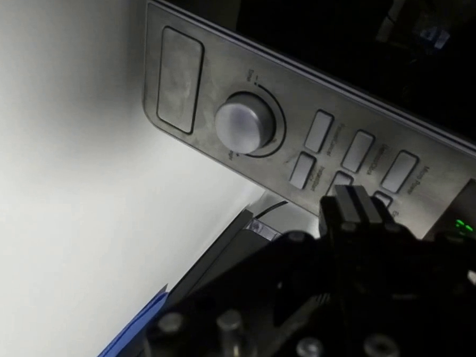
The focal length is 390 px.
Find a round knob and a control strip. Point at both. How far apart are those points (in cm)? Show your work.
Round knob: pixel (245, 123), depth: about 19.2 cm
Control strip: pixel (273, 88), depth: about 18.7 cm
Offset across the image: about 2.2 cm
Depth offset = 19.2 - 18.7 = 0.5 cm
Straight-line distance = sqrt(offset across the image^2 + depth offset^2) = sqrt(2.2^2 + 0.5^2) = 2.3 cm
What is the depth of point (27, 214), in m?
0.210
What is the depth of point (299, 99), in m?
0.184
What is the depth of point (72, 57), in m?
0.187
